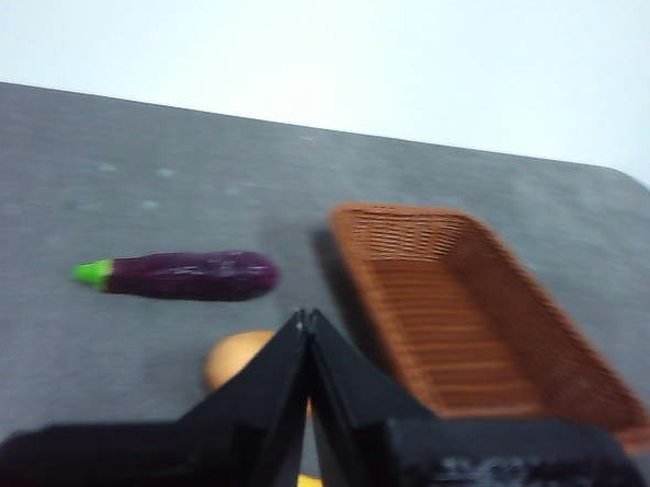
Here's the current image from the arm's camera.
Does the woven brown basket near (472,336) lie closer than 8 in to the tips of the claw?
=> no
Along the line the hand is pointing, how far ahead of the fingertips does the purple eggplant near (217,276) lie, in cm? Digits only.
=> 27.0
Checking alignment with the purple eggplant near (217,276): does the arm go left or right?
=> left
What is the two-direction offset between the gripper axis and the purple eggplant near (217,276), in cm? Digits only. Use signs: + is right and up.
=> (-7.7, -11.9)
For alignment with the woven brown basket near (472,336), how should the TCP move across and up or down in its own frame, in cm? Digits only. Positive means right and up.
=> (16.3, -20.3)
